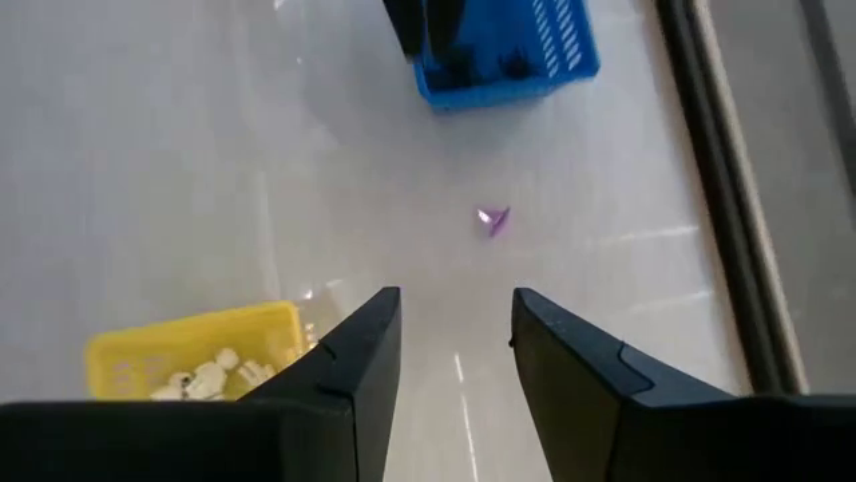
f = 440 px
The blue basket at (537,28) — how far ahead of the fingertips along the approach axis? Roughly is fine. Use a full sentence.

Along the tool axis, the blue basket at (537,28) sits beyond the tool tip by 259 mm.

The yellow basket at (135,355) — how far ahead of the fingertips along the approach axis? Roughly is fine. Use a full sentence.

Along the tool axis, the yellow basket at (135,355) sits beyond the tool tip by 119 mm.

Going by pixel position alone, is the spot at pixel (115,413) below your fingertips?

Yes.

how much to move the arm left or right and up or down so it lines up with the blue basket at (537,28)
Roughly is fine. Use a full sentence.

The horizontal and vertical correction to target the blue basket at (537,28) is 71 mm to the right and 88 mm up.

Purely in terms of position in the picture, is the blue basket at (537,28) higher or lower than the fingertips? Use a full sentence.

In the picture, the blue basket at (537,28) appears higher than the fingertips.

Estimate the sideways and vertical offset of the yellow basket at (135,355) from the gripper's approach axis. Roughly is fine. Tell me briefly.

You'd move 181 mm to the left and 97 mm down.

